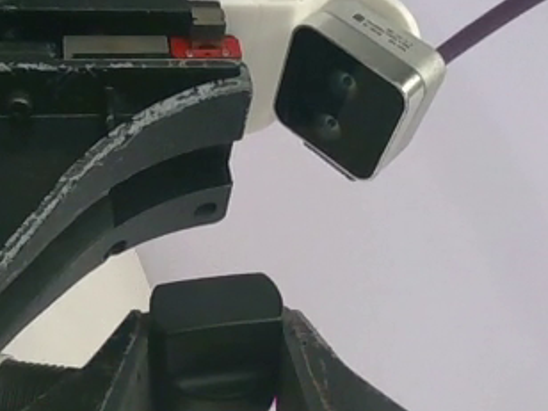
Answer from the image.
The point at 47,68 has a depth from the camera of 17 centimetres.
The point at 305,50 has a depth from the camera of 21 centimetres.
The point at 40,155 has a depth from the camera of 17 centimetres.
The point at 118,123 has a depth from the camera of 18 centimetres.
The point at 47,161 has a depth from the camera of 17 centimetres.
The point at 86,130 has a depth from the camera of 18 centimetres.
